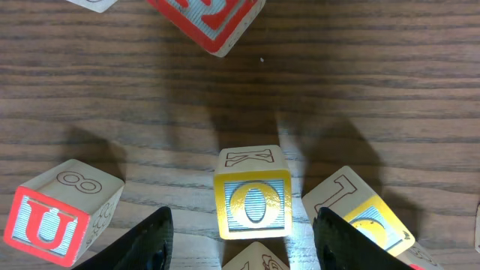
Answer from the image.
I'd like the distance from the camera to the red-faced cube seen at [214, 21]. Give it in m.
around 0.077 meters
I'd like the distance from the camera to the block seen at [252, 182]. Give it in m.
around 0.092 meters
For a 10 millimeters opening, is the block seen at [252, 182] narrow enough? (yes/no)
no
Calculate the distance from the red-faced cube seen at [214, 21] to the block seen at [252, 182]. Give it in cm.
around 5.7 centimeters
